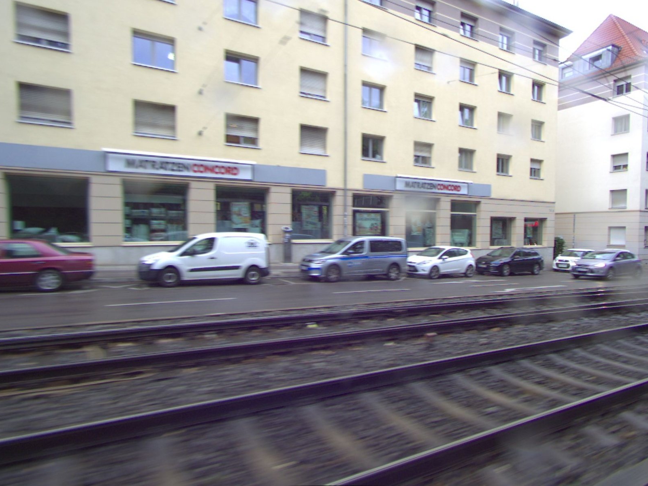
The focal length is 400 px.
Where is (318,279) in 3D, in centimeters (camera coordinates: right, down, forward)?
(-19, 136, 1543)

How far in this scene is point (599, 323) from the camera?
6.67 meters

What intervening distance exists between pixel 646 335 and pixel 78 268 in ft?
44.8

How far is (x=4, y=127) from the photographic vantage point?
14.8 meters

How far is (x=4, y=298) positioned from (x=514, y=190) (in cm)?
2902

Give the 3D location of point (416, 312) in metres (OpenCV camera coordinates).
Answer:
(1.89, 1.35, 8.00)

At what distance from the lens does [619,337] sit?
640 cm

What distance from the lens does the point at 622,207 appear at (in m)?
31.7

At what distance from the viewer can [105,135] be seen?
16279 mm

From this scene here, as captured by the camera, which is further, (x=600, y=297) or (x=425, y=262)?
(x=425, y=262)

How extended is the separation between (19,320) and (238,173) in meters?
10.2

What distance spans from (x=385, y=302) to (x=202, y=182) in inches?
493

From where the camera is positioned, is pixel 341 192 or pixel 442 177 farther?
pixel 442 177

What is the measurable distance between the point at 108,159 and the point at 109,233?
2848 mm

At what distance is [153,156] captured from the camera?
17037 millimetres

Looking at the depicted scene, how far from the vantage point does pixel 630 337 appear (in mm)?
6286

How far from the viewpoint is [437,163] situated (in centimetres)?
2484

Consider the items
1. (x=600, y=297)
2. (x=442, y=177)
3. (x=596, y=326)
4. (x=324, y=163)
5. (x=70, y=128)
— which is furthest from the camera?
(x=442, y=177)

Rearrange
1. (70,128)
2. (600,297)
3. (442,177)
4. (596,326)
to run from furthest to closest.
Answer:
(442,177), (70,128), (600,297), (596,326)

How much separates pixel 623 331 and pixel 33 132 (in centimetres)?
1879

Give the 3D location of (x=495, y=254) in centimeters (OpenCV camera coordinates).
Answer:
(902, 58, 2068)

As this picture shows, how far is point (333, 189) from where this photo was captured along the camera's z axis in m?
21.4

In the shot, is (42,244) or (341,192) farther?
(341,192)
